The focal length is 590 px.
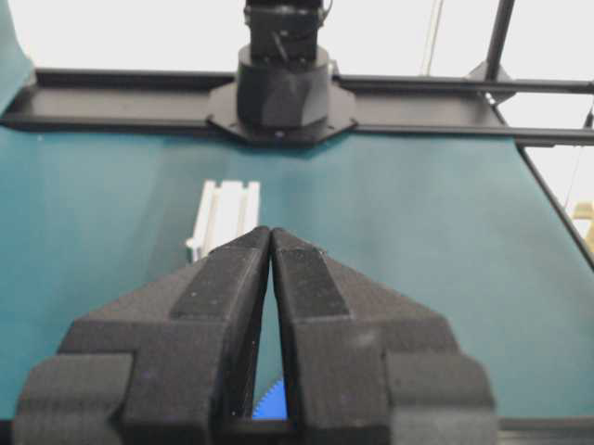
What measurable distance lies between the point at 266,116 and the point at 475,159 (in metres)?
0.246

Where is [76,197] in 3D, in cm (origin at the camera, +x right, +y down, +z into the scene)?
(-21.2, -2.1, 59.5)

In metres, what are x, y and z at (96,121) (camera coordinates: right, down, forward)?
(-0.231, -0.118, 0.717)

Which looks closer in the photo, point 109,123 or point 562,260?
point 562,260

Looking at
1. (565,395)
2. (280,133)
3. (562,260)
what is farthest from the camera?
(280,133)

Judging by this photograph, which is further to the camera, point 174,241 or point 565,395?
point 174,241

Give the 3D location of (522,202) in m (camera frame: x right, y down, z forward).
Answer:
(0.239, -0.016, 0.600)

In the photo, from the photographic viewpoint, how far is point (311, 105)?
27.19 inches

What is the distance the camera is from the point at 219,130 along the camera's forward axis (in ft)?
2.305

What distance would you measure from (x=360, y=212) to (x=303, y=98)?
0.174 meters

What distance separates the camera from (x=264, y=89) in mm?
666

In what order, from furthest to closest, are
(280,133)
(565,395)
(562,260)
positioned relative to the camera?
1. (280,133)
2. (562,260)
3. (565,395)

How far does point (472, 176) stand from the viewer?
648mm

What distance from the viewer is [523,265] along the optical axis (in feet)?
1.674

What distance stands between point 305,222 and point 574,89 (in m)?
0.518

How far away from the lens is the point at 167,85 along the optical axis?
0.825 meters

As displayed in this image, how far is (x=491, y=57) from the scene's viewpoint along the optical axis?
35.15 inches

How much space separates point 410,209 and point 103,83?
1.613 ft

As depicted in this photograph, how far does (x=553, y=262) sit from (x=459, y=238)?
0.269ft

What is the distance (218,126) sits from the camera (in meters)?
0.699

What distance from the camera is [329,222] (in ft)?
1.847

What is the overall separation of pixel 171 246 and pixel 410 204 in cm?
24.1
